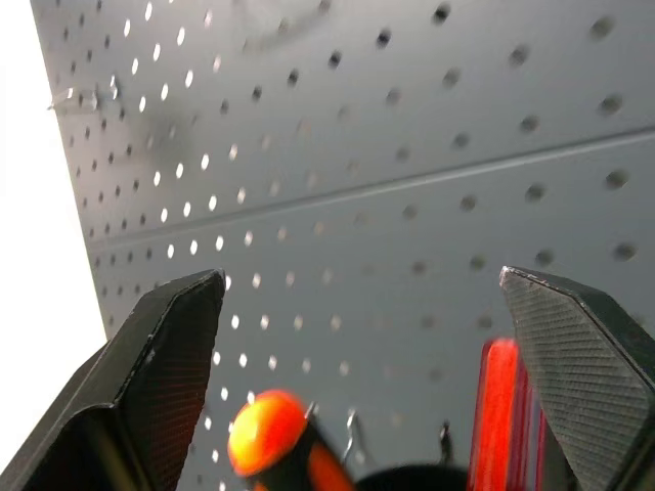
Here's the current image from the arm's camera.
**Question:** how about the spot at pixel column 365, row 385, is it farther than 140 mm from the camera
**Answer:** yes

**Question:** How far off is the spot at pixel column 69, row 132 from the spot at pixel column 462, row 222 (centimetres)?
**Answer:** 32.2 cm

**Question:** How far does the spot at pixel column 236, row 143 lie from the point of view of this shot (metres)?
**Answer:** 0.242 m

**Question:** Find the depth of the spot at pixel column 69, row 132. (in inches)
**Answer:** 13.0 in

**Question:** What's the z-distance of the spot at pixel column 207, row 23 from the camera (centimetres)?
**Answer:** 23.9 cm

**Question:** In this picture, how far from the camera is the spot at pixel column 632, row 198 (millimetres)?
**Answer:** 150 mm

